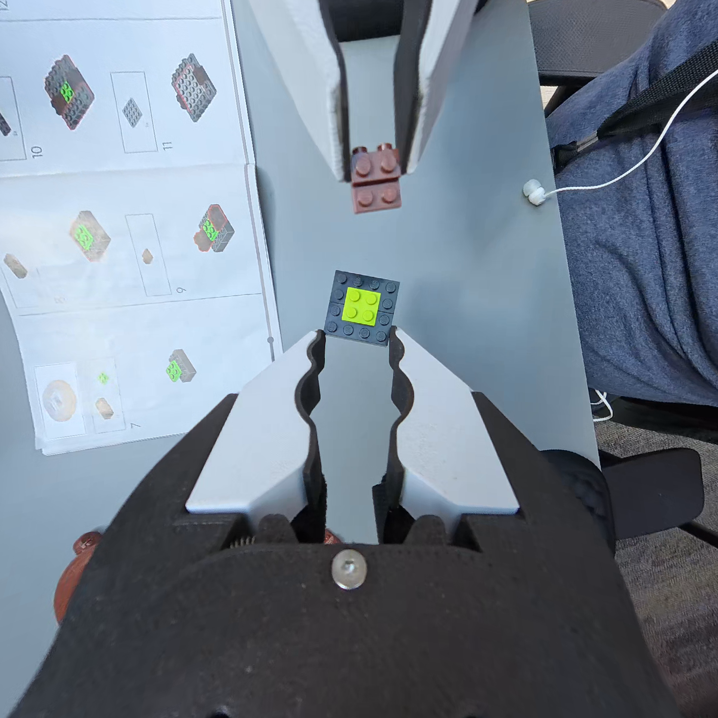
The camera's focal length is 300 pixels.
From the lens, the white earbud at [534, 192] is about 24.2 centimetres away.
Comparing the dark grey square plate at [337, 310] with the spot at [431, 288], the nearer to the camera is the dark grey square plate at [337, 310].
In camera coordinates, the spot at [613, 260] has a depth of 24.3 centimetres.
The estimated depth of the spot at [226, 131] from the camera is 22.0 centimetres.
The distance between the lens and the spot at [665, 435] is 110.3 centimetres.
From the lens, the spot at [293, 337] is about 23.5 centimetres away.
The real-world distance between the spot at [613, 260] and the white earbud at [534, 192] is approximately 8.4 centimetres.
Seen from the camera, the spot at [8, 7] lies at a depth of 19.9 centimetres.
